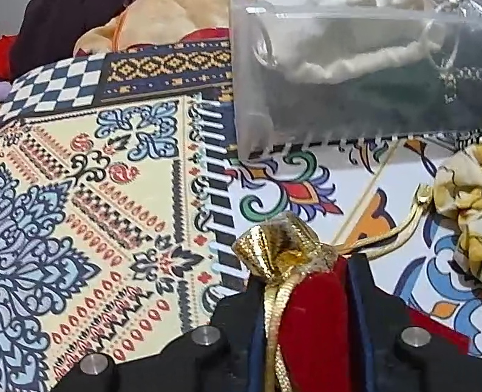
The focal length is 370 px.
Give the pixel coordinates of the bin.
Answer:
[246,71]

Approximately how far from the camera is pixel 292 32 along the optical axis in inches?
5.25

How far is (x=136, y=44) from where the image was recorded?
0.59 m

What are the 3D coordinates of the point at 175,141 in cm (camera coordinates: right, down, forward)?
(-3.5, -2.8, 19.6)

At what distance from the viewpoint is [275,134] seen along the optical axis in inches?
7.00

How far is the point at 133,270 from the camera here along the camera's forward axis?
145 millimetres

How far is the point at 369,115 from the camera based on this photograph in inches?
6.82

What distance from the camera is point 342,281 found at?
10.0cm

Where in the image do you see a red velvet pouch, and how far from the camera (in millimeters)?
(315, 326), 91 millimeters

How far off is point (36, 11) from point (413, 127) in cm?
84.2

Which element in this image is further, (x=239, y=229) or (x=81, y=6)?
(x=81, y=6)

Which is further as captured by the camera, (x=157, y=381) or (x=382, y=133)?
(x=382, y=133)

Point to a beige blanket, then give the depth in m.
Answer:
[179,4], 0.690 m

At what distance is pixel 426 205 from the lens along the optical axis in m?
0.15

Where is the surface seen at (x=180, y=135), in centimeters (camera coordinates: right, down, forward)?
(-3.4, -3.2, 19.9)

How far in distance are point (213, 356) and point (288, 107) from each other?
11.9cm

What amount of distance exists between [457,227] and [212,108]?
0.485ft

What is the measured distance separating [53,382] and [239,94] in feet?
0.45

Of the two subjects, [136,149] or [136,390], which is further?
[136,149]

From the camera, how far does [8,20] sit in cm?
131.5
